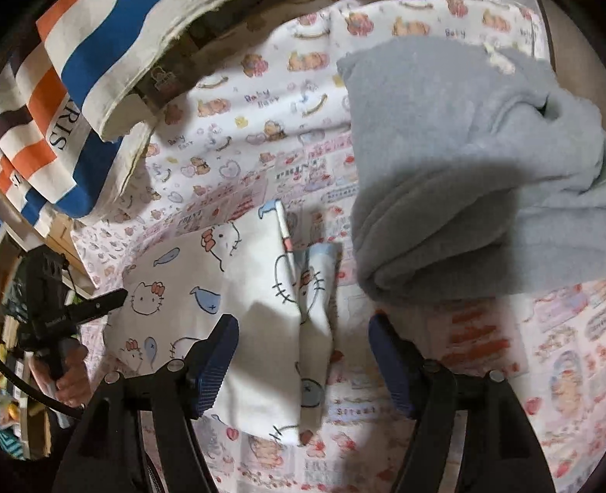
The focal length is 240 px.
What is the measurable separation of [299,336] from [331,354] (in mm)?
21

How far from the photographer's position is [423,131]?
0.256 ft

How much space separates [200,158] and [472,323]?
0.36 metres

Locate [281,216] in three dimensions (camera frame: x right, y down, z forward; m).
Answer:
(-0.013, -0.018, 0.144)

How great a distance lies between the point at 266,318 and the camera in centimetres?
12.5

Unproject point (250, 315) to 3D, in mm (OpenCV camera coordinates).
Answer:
(-30, 39, 129)

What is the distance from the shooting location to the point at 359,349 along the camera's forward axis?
0.12 m

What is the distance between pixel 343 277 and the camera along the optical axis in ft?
0.49

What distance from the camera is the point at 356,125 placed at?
0.14 m

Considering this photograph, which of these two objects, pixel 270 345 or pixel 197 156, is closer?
pixel 270 345

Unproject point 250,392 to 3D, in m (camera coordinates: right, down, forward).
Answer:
(-0.027, 0.075, 0.104)

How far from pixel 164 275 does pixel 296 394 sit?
0.14 metres

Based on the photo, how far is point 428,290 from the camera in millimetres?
100

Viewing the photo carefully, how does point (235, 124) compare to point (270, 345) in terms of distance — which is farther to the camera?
point (235, 124)

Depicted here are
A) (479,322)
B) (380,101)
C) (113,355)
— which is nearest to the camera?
(479,322)

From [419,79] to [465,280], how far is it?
0.10 meters

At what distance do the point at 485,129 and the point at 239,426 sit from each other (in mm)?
176

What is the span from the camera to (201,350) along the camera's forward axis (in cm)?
8.3

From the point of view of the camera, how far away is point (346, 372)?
0.11 m

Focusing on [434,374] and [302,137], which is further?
[302,137]

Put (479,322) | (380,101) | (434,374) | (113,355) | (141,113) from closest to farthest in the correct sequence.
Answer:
(434,374) → (479,322) → (380,101) → (113,355) → (141,113)

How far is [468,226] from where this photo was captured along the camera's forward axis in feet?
0.24

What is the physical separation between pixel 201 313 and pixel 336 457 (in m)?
0.12
